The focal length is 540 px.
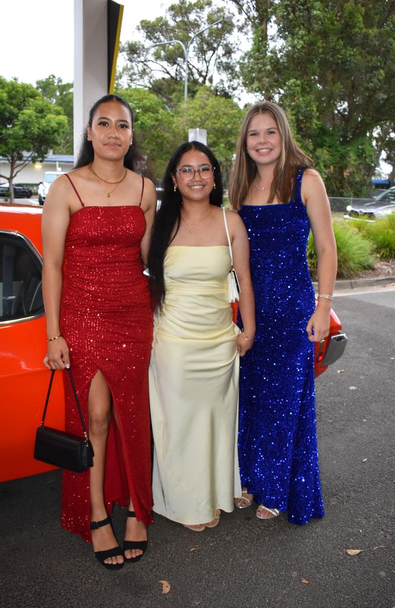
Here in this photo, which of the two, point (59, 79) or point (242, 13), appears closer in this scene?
point (242, 13)

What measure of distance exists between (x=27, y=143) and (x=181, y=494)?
3215 cm

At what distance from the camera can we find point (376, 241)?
12391mm

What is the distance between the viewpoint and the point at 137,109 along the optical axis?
2745cm

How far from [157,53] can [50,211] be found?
37692mm

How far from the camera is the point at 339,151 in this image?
24.5 m

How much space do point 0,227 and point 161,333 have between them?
35.8 inches

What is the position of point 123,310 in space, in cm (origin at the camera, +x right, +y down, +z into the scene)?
(-34, 3, 246)

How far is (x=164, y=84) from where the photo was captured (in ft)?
123

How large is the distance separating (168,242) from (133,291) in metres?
0.31

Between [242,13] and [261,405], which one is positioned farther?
[242,13]

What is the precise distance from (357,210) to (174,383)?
1871cm

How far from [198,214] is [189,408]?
956 mm

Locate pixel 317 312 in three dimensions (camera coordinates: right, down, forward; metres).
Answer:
(0.60, 0.04, 2.72)

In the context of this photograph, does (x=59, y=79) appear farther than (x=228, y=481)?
Yes

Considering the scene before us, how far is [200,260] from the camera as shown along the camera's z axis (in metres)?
2.56

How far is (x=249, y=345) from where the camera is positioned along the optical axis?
9.16ft

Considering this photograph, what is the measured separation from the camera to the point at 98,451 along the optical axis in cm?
258

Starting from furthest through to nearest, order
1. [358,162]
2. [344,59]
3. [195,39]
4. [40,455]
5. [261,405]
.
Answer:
[195,39]
[358,162]
[344,59]
[261,405]
[40,455]

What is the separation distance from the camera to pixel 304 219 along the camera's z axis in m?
2.72

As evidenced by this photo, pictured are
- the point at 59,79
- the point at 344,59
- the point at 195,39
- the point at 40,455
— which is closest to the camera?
the point at 40,455

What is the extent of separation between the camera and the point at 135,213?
2.46 m

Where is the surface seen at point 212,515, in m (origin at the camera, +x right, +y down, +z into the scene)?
(0.08, 1.08, 2.77)
